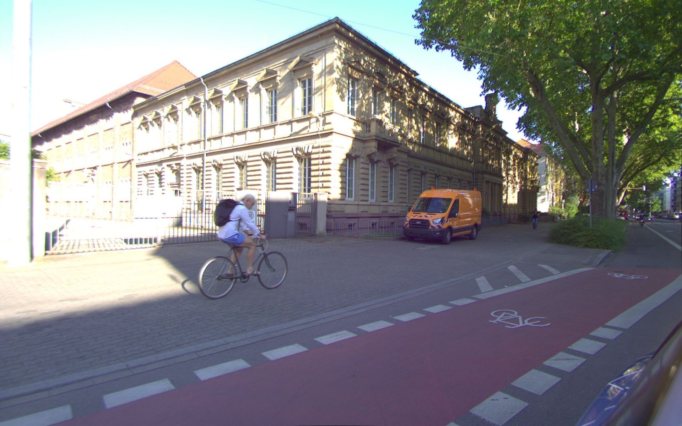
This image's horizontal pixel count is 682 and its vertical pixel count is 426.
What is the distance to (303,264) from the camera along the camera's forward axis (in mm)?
9270

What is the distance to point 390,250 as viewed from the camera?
12.6m

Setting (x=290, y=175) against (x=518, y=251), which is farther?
(x=290, y=175)

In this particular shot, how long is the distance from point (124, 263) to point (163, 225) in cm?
341

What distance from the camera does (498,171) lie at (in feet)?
123

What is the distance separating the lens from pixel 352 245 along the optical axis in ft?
44.0

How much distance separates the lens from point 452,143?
30.8 metres

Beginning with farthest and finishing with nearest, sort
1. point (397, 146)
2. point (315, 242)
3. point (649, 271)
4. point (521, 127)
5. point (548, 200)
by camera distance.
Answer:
point (548, 200) → point (521, 127) → point (397, 146) → point (315, 242) → point (649, 271)

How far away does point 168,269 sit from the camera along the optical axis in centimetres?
805

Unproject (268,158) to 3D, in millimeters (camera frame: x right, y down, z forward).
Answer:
(-4047, -2886, 20812)

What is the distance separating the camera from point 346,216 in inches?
722

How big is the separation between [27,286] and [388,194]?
17.7 m

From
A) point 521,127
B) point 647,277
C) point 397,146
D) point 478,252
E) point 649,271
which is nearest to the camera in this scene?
point 647,277

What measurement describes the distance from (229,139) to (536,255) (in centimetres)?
1877

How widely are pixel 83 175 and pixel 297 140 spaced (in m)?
35.4

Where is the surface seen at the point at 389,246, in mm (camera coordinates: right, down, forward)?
(2035, 1391, 13520)

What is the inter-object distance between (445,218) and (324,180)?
20.6ft

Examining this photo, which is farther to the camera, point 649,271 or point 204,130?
point 204,130

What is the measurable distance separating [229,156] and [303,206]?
7.31 m

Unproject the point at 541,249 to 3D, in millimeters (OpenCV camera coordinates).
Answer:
(8184, 1548, 14067)

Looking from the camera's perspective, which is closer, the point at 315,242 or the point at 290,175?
the point at 315,242

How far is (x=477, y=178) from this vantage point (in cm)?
3471

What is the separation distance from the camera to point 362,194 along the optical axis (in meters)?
19.5
